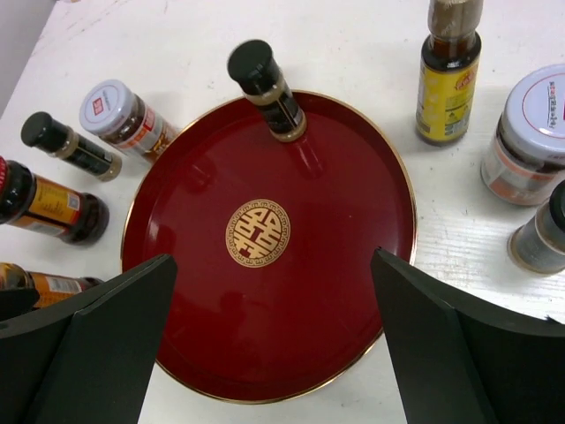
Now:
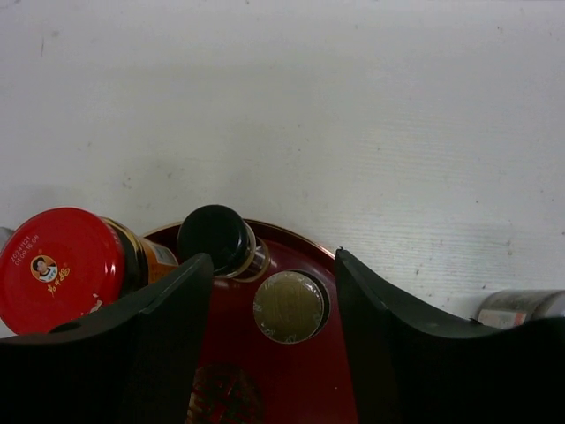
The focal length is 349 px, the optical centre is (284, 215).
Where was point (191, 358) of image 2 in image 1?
on the gripper
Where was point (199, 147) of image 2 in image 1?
hidden
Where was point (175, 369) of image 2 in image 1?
on the gripper
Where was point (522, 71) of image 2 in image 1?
out of view
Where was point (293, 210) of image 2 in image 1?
[330, 91]
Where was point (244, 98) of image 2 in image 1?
[300, 18]
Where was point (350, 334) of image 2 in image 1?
on the gripper
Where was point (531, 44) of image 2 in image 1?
out of view
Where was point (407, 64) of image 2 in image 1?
out of view
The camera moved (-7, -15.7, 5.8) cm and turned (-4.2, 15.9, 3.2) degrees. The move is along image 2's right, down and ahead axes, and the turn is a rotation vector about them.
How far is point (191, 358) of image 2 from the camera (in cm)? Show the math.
Same point in image 1: it moves with the camera, so can't triangulate
Depth ~ 11.4 cm
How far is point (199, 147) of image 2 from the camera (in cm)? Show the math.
Same point in image 1: hidden, so can't triangulate
Depth ~ 32.7 cm
